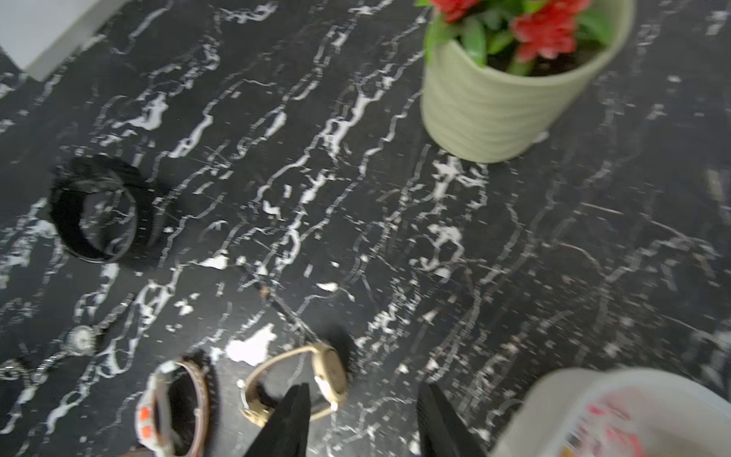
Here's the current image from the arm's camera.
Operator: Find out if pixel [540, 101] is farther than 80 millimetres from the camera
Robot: yes
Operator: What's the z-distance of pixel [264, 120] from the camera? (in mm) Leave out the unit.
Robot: 266
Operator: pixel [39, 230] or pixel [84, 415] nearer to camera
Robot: pixel [84, 415]
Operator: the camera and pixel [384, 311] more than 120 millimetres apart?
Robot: yes
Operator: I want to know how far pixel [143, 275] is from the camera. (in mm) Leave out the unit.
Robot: 241
